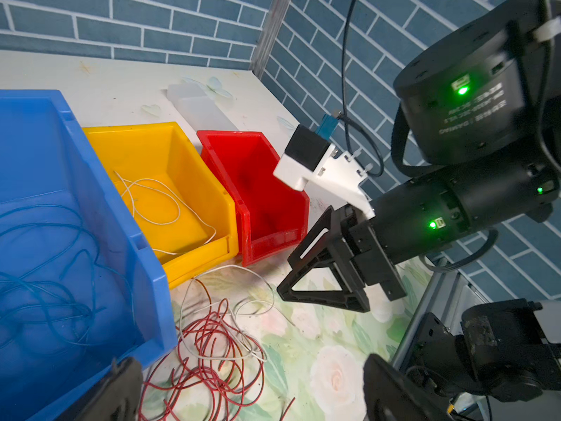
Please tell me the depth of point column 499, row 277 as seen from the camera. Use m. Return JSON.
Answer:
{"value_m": 0.551}
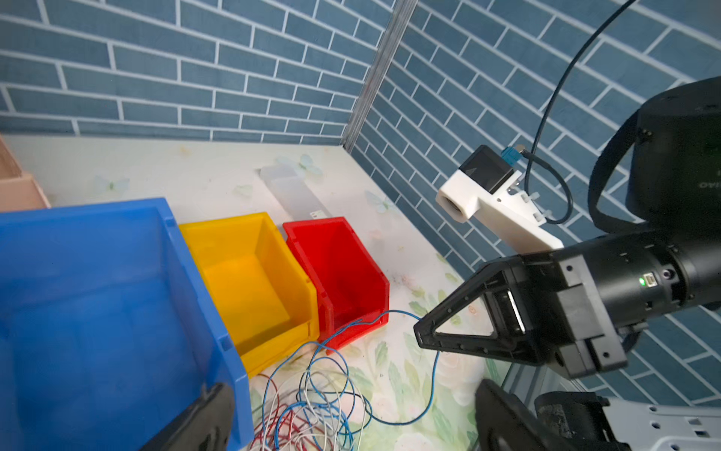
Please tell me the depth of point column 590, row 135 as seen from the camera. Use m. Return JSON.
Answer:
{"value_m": 0.449}
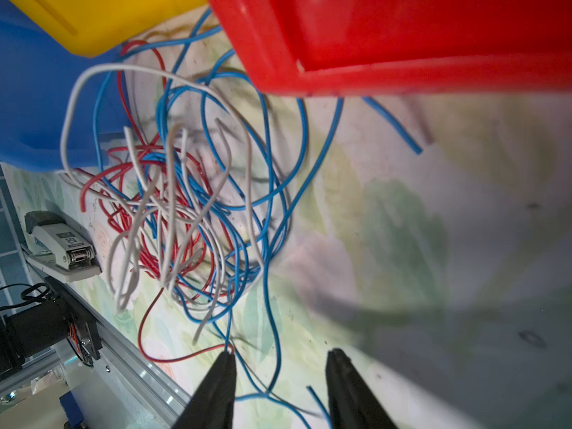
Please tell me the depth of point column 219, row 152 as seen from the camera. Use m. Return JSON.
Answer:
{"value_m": 0.118}
